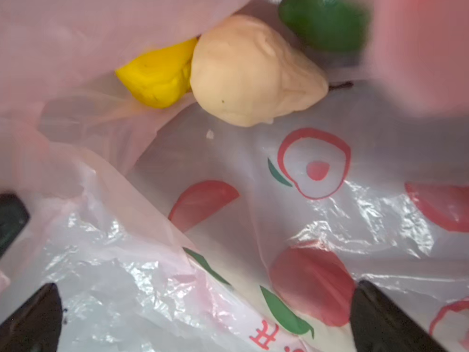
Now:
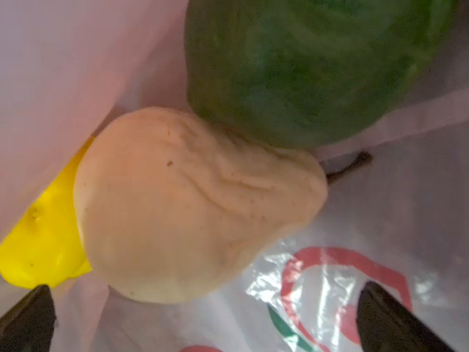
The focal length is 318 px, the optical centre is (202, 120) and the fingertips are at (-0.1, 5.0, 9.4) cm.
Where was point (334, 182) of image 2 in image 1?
[331, 91]
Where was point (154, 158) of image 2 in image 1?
[257, 36]
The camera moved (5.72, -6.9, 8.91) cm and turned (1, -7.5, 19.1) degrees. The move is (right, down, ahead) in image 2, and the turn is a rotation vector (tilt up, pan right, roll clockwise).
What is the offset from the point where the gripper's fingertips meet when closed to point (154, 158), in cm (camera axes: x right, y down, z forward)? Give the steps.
In image 1: (257, 36)
Lens distortion: small, but non-square pixels can throw off triangulation
Depth by eye ≈ 10.2 cm
Right of the camera = (x − centre x) × depth ÷ focal length = (154 − 202) × 10.2 ÷ 318 = -1.5 cm
Down from the camera = (y − centre y) × depth ÷ focal length = (158 − 120) × 10.2 ÷ 318 = 1.2 cm
From the fingertips = (right, down, depth) − fingertips = (-1.5, 1.2, 10.2) − (-0.1, 5.0, 9.4) = (-1.4, -3.8, 0.8) cm
Would closing now pinch that exact spot? no
